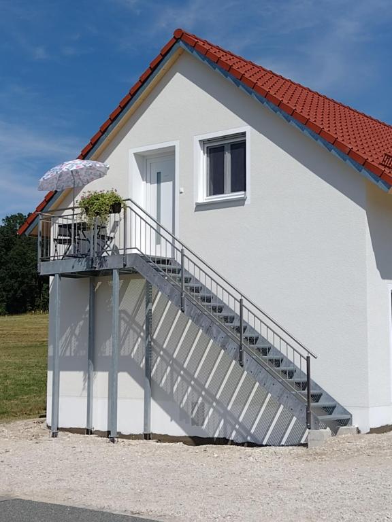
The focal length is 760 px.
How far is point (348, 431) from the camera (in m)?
11.73
